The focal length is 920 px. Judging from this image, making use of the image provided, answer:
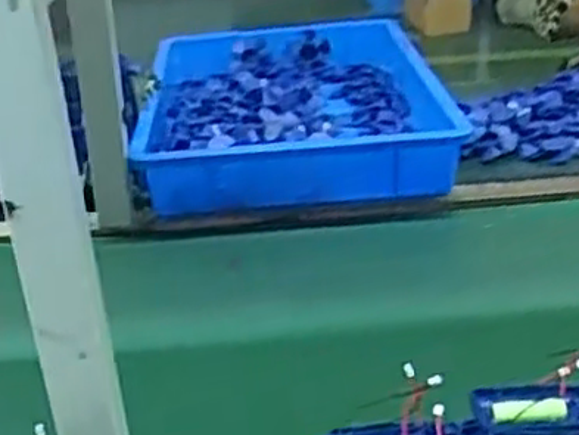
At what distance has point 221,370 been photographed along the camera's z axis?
1.059 meters

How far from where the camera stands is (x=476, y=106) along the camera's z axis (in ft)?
3.831

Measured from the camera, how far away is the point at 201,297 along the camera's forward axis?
1025 mm

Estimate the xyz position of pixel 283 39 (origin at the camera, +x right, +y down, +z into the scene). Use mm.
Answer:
(-9, -264, 1369)

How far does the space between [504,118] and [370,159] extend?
238mm

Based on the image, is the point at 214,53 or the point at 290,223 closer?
the point at 290,223

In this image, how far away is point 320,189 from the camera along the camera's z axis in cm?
101.0

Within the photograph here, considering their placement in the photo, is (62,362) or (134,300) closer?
(62,362)

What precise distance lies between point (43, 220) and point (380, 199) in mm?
560

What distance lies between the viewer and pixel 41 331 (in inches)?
21.07

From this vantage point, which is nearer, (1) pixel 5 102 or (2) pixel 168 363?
(1) pixel 5 102

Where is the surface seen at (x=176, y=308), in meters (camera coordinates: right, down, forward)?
(-0.127, 0.103, 1.026)

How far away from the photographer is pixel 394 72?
4.304 ft

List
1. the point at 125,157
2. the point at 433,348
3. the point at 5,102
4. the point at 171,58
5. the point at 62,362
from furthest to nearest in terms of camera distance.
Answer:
the point at 171,58, the point at 433,348, the point at 125,157, the point at 62,362, the point at 5,102

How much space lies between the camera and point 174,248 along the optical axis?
100.7cm

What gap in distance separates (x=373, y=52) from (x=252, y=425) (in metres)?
0.589

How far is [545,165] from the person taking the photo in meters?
1.071

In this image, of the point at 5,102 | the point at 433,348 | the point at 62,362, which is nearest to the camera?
the point at 5,102

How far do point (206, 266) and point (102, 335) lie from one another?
1.517 feet

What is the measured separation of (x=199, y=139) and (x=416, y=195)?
0.800ft

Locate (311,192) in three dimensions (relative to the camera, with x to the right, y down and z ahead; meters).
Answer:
(0.024, -0.028, 1.012)

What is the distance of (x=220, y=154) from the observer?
0.978 m

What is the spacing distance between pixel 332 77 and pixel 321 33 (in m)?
0.075
